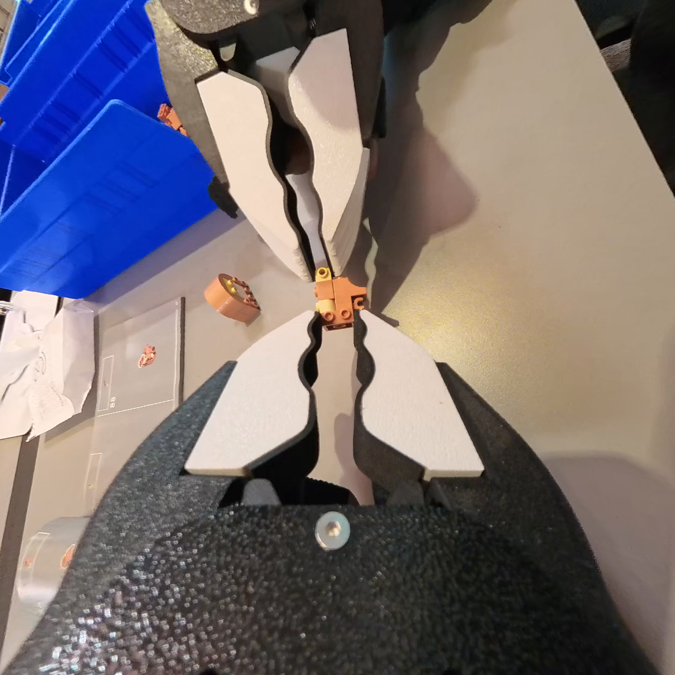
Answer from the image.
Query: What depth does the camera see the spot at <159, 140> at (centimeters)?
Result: 19.6 cm
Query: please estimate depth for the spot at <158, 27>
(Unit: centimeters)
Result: 11.5 cm
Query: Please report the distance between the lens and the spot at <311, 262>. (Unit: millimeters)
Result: 143 mm
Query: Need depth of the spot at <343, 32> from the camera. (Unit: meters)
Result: 0.108 m
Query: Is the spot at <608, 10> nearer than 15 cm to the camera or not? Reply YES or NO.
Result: NO
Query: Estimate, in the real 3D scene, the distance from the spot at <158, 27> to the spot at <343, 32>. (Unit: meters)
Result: 0.076 m
